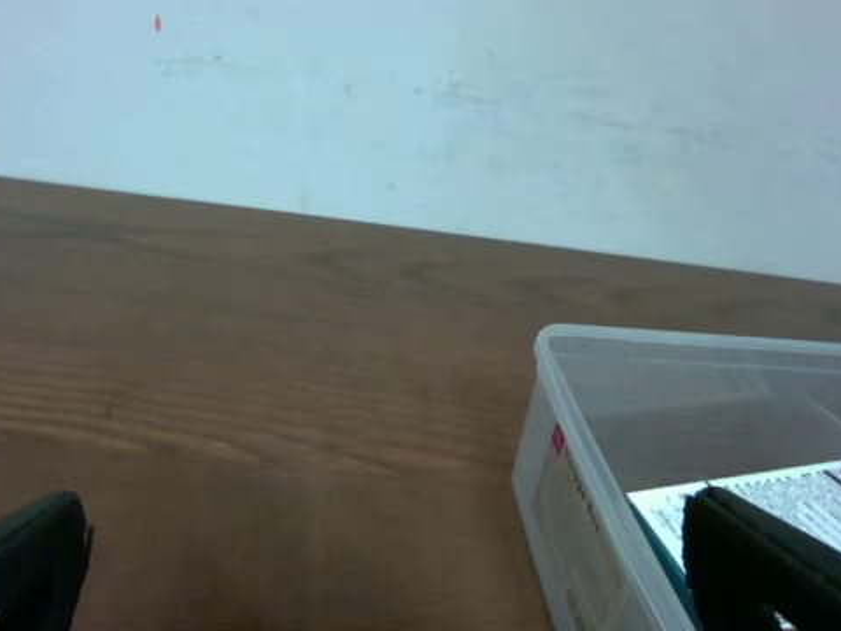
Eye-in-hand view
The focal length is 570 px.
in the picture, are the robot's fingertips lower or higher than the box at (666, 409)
Lower.
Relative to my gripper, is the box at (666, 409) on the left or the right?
Right.
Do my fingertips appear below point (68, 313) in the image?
Yes.
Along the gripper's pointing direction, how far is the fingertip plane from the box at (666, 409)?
198 millimeters.
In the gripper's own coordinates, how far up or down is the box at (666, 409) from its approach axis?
Down: 118 millimeters.
